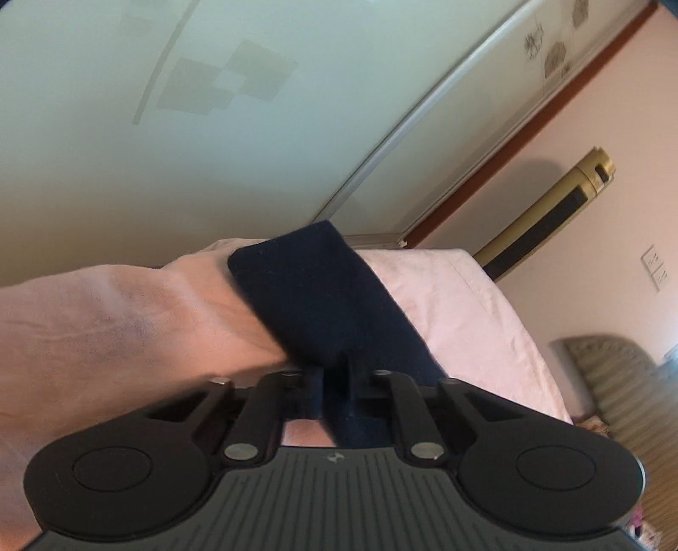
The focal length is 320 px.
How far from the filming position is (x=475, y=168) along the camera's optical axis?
1.099 metres

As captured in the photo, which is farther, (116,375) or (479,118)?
(479,118)

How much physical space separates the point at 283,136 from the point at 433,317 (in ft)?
1.048

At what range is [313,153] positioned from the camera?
1.561 ft

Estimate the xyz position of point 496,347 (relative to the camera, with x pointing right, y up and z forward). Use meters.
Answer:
(0.169, -0.068, 0.297)

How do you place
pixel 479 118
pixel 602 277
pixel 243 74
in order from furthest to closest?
1. pixel 602 277
2. pixel 479 118
3. pixel 243 74

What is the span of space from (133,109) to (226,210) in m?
0.245

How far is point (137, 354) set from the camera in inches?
3.48

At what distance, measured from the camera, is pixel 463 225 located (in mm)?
1206

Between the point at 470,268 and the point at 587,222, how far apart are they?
922 millimetres

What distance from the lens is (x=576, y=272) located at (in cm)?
94.1

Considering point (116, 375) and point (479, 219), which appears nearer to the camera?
point (116, 375)

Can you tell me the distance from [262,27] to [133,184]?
0.225 metres

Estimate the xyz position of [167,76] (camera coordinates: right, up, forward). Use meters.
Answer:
(-0.160, 0.196, 0.224)

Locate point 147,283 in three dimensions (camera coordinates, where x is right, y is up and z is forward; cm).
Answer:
(-7.1, 0.0, 10.6)

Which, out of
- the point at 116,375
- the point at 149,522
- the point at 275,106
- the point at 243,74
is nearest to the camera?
the point at 149,522

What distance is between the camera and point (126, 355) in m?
0.085

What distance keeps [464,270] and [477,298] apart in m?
0.045

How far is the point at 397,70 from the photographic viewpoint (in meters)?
0.392

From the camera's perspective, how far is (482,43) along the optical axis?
40.3 centimetres

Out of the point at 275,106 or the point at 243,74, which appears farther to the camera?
the point at 275,106

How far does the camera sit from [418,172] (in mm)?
843

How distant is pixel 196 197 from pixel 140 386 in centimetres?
37.0
